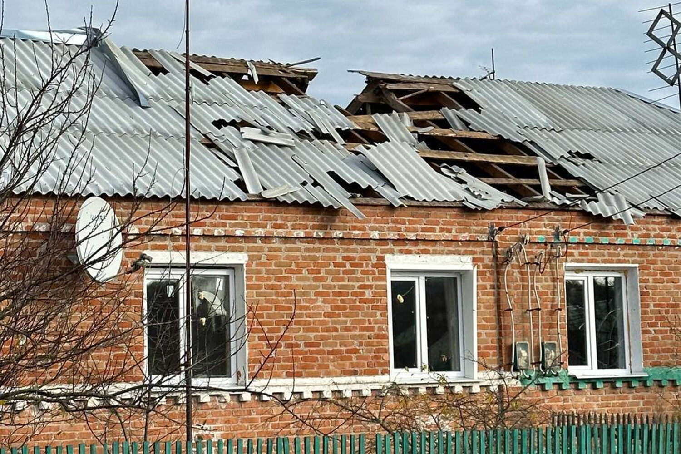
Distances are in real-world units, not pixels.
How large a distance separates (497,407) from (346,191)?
284cm

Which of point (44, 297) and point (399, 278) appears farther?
point (399, 278)

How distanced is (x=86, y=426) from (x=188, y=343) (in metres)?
3.16

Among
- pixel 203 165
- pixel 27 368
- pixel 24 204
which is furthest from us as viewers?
pixel 203 165

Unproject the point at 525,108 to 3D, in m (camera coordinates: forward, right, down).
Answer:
(14.91, 2.61, -1.67)

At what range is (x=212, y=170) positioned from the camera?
1097 centimetres

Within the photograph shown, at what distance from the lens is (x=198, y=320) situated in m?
10.6

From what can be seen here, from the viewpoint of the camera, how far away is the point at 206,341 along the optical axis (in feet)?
34.9

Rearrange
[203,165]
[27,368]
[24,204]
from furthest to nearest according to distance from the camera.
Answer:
[203,165] > [24,204] > [27,368]

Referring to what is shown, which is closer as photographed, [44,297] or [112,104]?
[44,297]

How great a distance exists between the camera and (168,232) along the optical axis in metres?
10.1

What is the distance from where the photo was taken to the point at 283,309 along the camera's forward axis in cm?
1081

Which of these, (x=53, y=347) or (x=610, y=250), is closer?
(x=53, y=347)

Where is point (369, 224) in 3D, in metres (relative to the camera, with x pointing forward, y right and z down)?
(11.23, 0.31, -0.02)

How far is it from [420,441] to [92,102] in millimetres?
5476

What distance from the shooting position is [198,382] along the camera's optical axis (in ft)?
35.0

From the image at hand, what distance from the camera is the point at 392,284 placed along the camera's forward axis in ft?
37.9

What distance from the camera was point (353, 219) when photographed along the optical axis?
11.1m

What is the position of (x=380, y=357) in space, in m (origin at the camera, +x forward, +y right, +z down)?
(11.16, 0.42, 1.38)

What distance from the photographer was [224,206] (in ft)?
34.7

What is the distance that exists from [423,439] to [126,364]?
2.76 m

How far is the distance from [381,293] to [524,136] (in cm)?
367

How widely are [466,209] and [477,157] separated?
4.18ft
